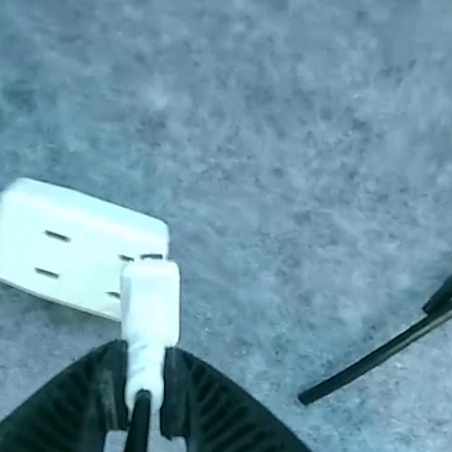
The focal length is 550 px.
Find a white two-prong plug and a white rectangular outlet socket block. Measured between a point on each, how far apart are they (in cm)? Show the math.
White two-prong plug: pixel (150, 292), depth ≈ 13.6 cm
White rectangular outlet socket block: pixel (69, 250), depth ≈ 15.6 cm
Gap across the image ≈ 2.6 cm
Depth gap = 15.6 − 13.6 = 2.0 cm
Straight-line distance = √(gap across the image² + depth gap²) = √(2.6² + 2.0²) = 3.3 cm
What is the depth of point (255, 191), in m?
0.167
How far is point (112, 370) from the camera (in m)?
0.117
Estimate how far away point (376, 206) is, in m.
0.168
